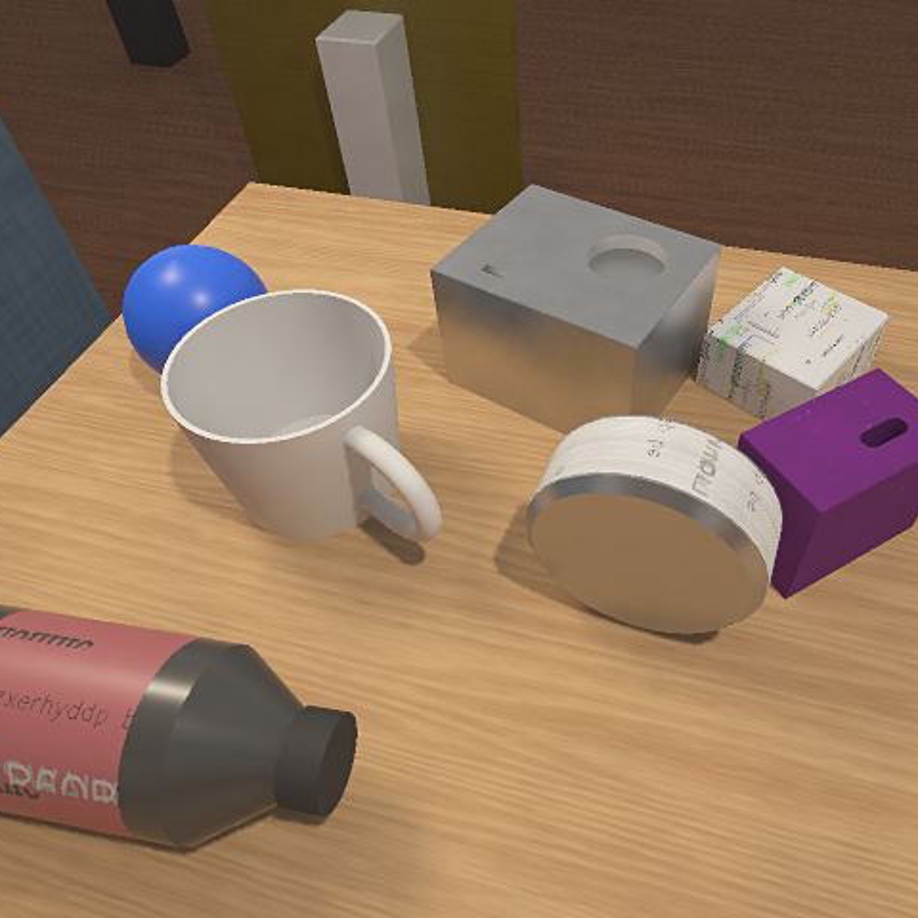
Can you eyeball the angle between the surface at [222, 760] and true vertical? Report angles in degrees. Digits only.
47
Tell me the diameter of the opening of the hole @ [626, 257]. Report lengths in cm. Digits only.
3.5
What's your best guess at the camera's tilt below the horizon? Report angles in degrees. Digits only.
49
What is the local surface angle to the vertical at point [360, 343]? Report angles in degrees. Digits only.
6
